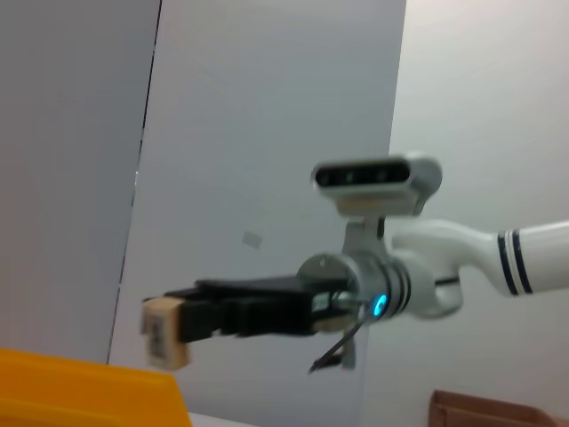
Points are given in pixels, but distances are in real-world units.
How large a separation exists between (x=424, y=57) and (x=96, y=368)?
207.8cm

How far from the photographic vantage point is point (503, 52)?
2.25 metres

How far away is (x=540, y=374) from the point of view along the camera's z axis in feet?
7.34

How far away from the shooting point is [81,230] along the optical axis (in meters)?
0.74

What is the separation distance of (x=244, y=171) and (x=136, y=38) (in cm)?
25.8

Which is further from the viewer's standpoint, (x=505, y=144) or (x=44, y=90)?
(x=505, y=144)

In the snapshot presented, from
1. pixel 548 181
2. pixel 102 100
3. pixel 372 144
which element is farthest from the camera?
pixel 548 181

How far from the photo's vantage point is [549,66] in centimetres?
223.7

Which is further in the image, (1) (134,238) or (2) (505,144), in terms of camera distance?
(2) (505,144)

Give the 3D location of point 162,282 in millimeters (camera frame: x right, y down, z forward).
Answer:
(-185, 105, 862)

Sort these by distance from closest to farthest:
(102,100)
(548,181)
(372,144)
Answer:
(102,100) → (372,144) → (548,181)

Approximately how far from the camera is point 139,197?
87.2cm

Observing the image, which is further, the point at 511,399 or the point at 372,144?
the point at 511,399

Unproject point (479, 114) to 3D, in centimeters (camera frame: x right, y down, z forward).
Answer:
(82.5, -42.0, 224.3)

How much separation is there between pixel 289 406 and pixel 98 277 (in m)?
0.35

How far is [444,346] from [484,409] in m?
0.28

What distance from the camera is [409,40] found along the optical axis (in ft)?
7.45

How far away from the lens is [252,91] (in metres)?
0.88

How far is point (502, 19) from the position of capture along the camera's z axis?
7.420 feet

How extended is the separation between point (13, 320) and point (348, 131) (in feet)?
1.79

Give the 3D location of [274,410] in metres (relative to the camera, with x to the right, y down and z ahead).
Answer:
(-0.007, 0.301, 0.843)

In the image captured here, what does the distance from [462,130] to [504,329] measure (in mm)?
841

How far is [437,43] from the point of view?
226.6 centimetres
